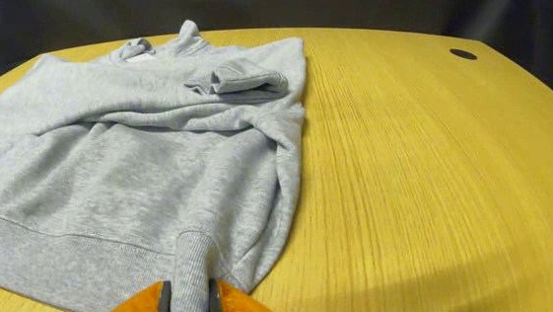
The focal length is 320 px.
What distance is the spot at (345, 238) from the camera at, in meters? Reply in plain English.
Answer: The range from the camera to the spot at (345, 238) is 0.189m.
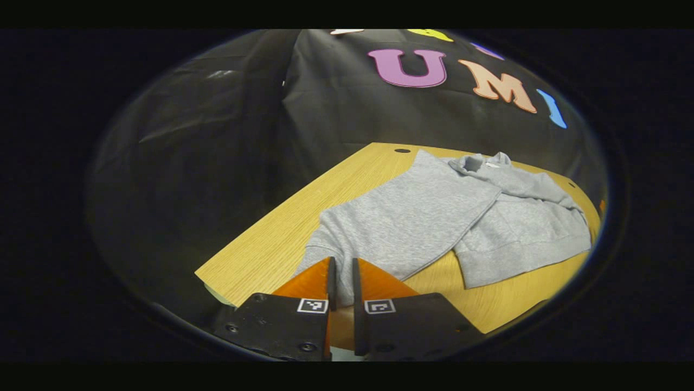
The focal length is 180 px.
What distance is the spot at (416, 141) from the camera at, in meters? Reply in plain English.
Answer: The range from the camera to the spot at (416, 141) is 0.675m.
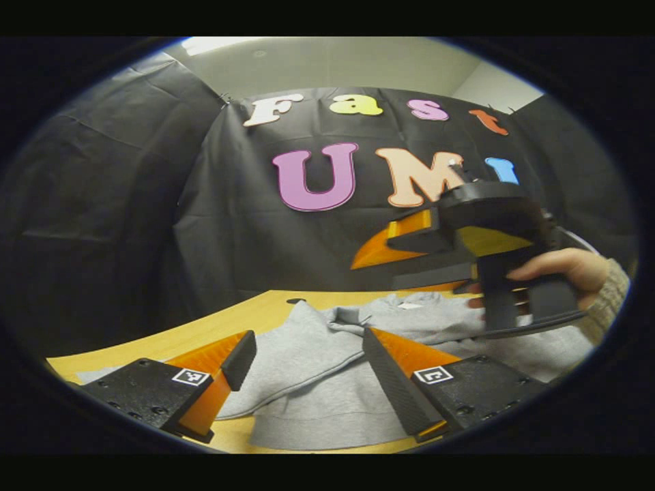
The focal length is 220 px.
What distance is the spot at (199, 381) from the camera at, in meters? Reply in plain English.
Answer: The range from the camera to the spot at (199, 381) is 0.062m.
